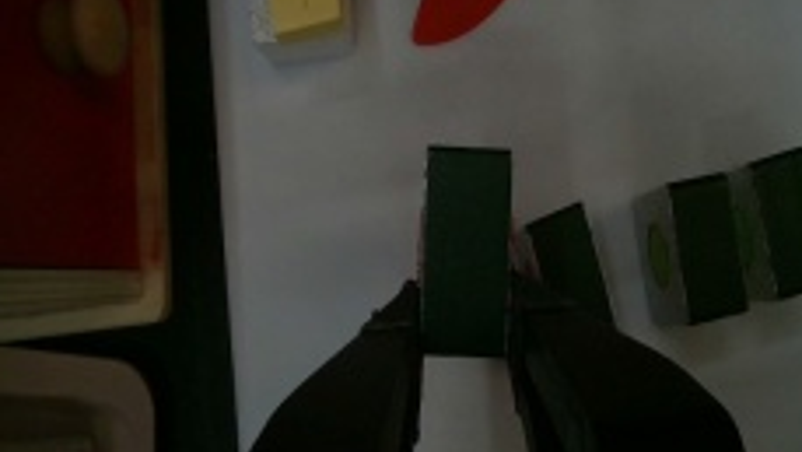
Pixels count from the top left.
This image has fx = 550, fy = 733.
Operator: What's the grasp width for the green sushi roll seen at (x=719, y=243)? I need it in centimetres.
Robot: About 3.5 cm.
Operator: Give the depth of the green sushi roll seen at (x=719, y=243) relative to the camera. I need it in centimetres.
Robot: About 18.5 cm.
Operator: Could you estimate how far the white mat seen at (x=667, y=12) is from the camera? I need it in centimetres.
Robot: About 22.5 cm.
